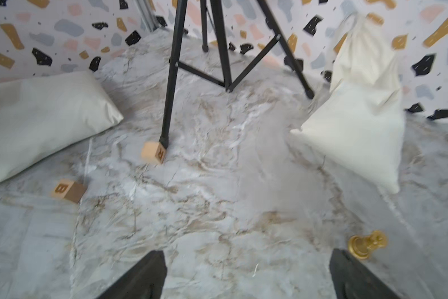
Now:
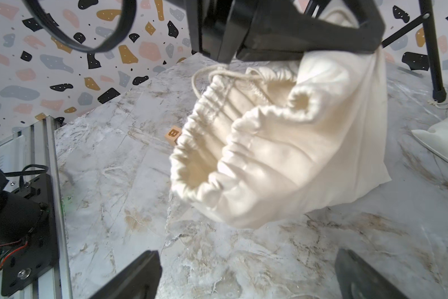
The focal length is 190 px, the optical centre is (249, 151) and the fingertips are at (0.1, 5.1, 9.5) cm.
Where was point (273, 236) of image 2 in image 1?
[190, 263]
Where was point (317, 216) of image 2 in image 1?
[227, 229]
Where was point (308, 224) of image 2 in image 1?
[220, 240]
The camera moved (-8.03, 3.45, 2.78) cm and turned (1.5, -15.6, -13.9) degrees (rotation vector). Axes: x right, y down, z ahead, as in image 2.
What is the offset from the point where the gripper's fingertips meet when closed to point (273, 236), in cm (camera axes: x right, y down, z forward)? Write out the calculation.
Same point in image 1: (190, 263)
Lens distortion: small
Corrected for the turn = (190, 263) rotated by (-1.5, 15.6, 13.9) degrees = (218, 252)
Parallax in x = 218 - 273 = -55 px
Pixels from centre = 218 - 249 = -31 px
Depth = (focal length · move right - pixels from centre · move ahead) / parallax = (190 · (-8.03) - (-31) · 2.78) / (-55) = (-1525.7 - (-86.18)) / (-55) = -1439.52 / (-55) = 26.2 cm
Right of the camera ≈ 3.3 cm
Down from the camera ≈ 10.9 cm
From the fingertips = (right, down, depth) - fingertips = (3.3, 10.9, 26.2) - (0.1, 5.1, 9.5) = (3.2, 5.8, 16.7) cm
Would closing now pinch that exact spot? no
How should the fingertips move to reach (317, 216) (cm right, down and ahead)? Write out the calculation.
Same point in image 1: (227, 229)
Lens distortion: small
Corrected for the turn = (227, 229) rotated by (-1.5, 15.6, 13.9) degrees = (260, 233)
Parallax in x = 260 - 317 = -57 px
Pixels from centre = 260 - 249 = 11 px
Depth = (focal length · move right - pixels from centre · move ahead) / parallax = (190 · (-8.03) - 11 · 2.78) / (-57) = (-1525.7 - 30.58) / (-57) = -1556.28 / (-57) = 27.3 cm
Right of the camera ≈ 9.7 cm
Down from the camera ≈ 8.8 cm
From the fingertips = (right, down, depth) - fingertips = (9.7, 8.8, 27.3) - (0.1, 5.1, 9.5) = (9.6, 3.7, 17.8) cm
Would closing now pinch that exact spot? no
